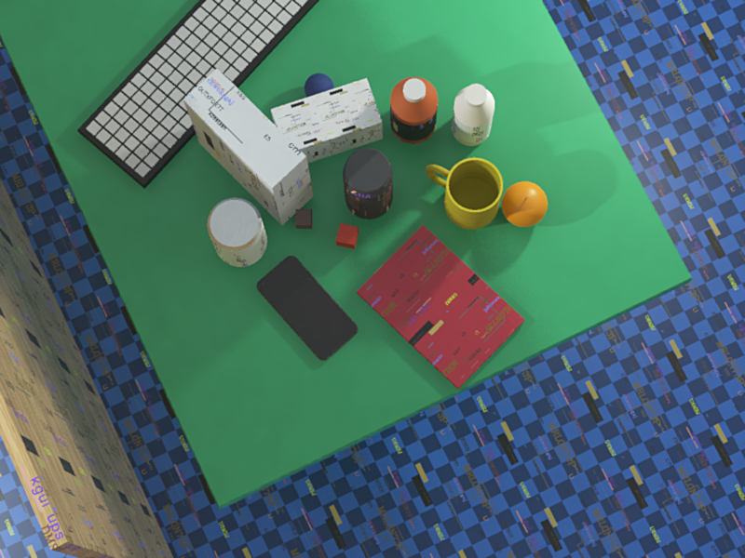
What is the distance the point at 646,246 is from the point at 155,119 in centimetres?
72.4

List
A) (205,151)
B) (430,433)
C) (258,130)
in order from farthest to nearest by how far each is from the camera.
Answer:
(430,433)
(205,151)
(258,130)

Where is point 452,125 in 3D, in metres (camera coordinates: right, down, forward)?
(0.114, -0.221, 2.410)

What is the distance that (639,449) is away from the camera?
2.963 metres

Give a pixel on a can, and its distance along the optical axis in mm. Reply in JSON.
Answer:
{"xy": [237, 232], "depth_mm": 2276}

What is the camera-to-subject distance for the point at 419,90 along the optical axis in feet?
7.472

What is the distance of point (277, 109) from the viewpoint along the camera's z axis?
92.35 inches

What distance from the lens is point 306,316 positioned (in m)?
2.354

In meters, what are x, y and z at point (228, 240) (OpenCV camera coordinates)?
(-0.195, -0.052, 2.274)

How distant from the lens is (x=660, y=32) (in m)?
3.130

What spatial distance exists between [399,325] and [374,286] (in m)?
0.066

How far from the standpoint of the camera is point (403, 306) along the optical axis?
7.720 feet

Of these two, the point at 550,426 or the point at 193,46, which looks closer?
the point at 193,46

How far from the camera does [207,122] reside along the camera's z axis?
2216 millimetres

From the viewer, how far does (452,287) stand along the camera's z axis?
2358 millimetres

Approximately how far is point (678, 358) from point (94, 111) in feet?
3.838

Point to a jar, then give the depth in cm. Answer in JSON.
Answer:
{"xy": [368, 183], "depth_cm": 225.6}

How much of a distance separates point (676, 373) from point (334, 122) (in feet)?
3.158

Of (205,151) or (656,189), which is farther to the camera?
(656,189)
